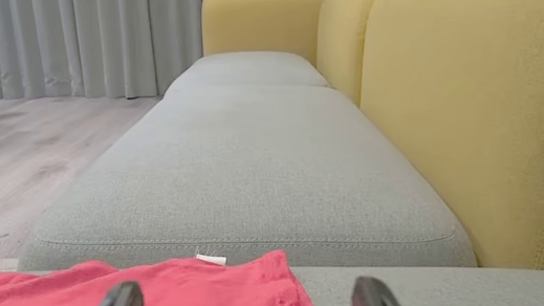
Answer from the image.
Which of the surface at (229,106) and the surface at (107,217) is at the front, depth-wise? The surface at (107,217)
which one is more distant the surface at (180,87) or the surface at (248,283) The surface at (180,87)
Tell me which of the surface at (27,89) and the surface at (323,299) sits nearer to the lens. The surface at (323,299)
